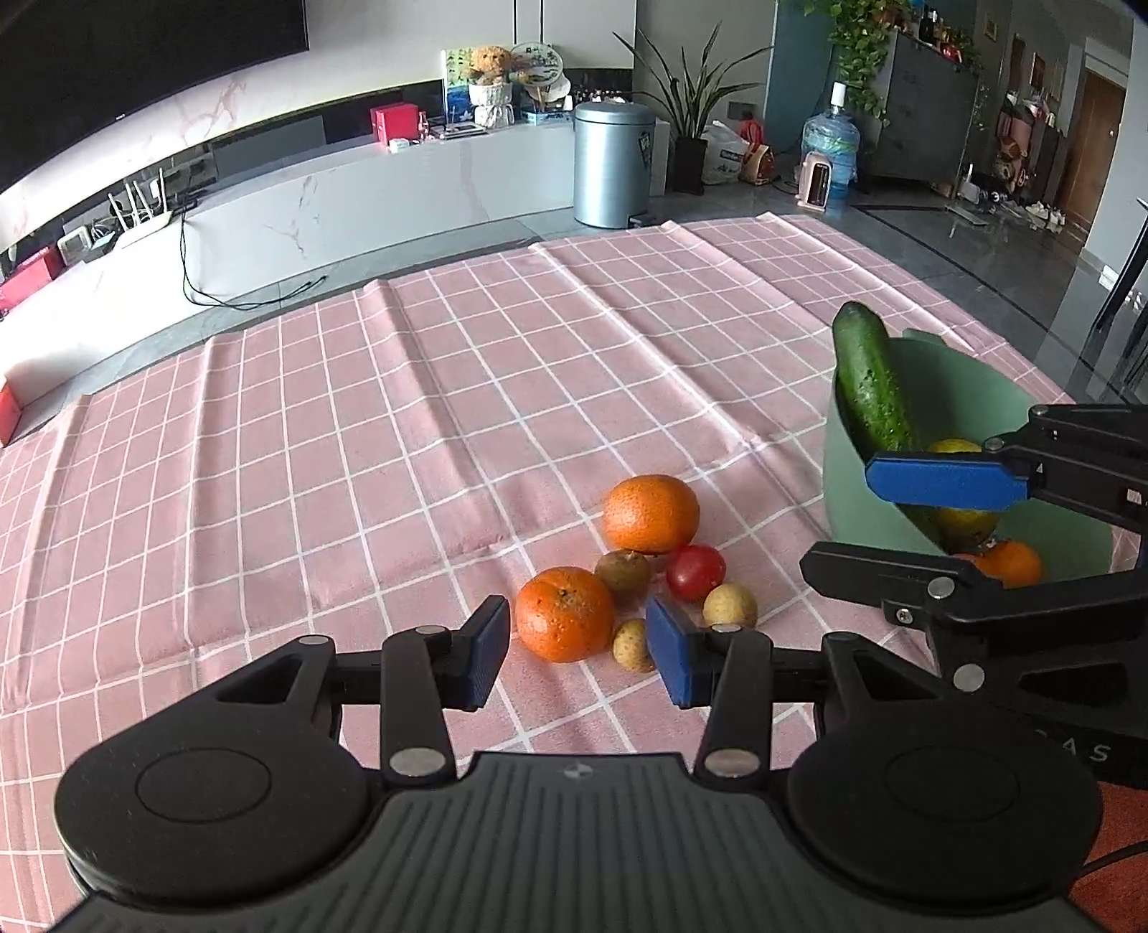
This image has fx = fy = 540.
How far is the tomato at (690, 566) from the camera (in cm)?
25.9
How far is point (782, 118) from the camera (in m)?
2.018
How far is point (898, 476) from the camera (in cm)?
15.8
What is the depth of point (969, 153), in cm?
236.4
